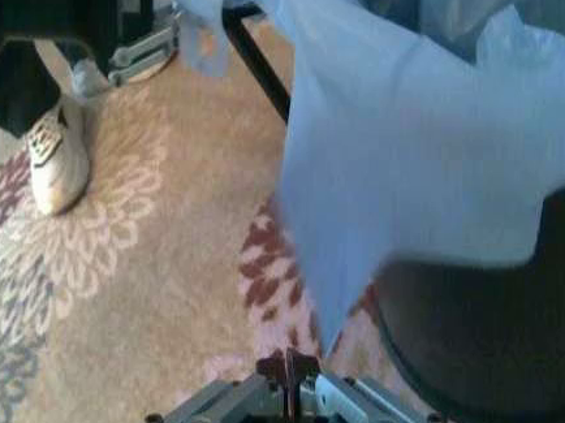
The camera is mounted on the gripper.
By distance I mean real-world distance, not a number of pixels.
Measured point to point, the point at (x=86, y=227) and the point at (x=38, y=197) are 12.6 cm apart.
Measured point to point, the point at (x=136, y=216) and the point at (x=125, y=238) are 3.4 cm apart.
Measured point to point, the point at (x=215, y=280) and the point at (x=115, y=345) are 15.6 cm apart.
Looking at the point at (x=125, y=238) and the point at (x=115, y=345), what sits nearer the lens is the point at (x=115, y=345).
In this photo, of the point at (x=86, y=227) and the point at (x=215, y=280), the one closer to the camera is the point at (x=215, y=280).
